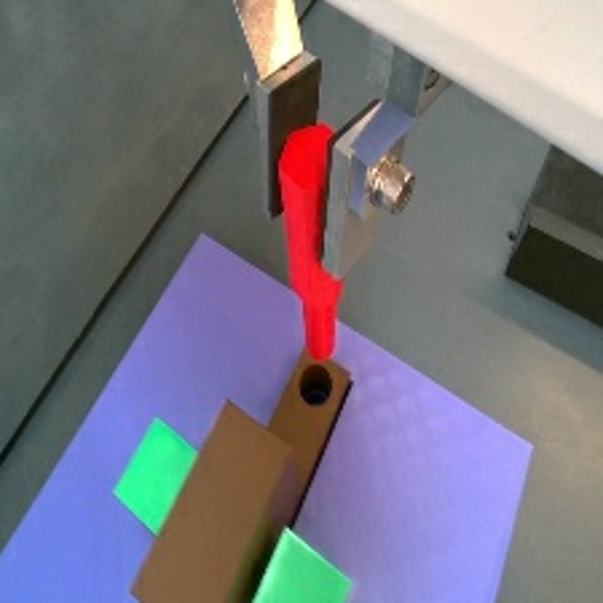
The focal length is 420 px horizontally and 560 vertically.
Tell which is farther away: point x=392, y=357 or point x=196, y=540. I think point x=392, y=357.
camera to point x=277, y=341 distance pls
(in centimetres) 26.3 cm, roughly.
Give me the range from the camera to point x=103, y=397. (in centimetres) 25.3 cm.
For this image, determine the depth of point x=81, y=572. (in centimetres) 21.6 cm or so.
